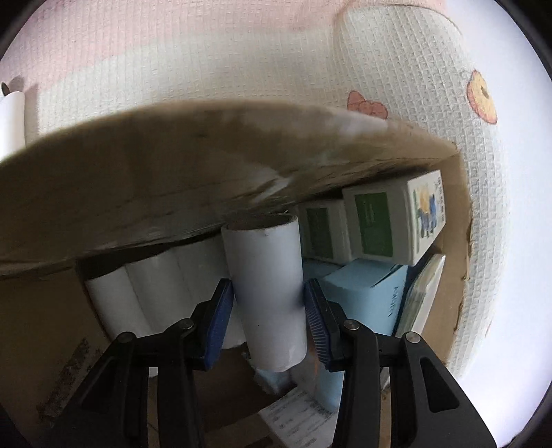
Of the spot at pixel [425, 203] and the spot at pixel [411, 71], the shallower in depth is the spot at pixel [425, 203].
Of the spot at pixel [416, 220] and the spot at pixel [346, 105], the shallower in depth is the spot at pixel [416, 220].
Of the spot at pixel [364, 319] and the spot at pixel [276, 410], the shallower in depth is the spot at pixel [364, 319].
